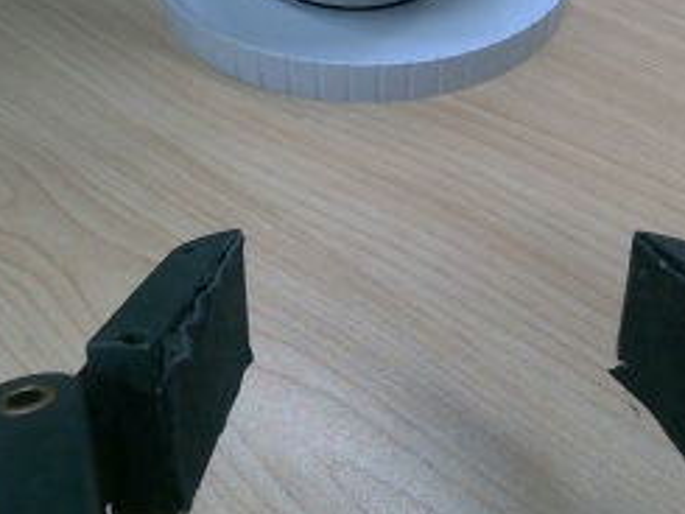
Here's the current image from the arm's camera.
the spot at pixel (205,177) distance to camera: 18.4 cm
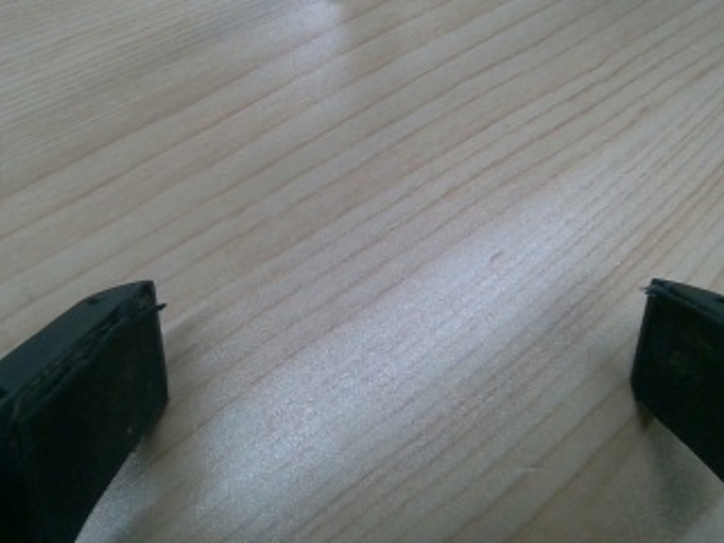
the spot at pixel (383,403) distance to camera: 9.5 cm
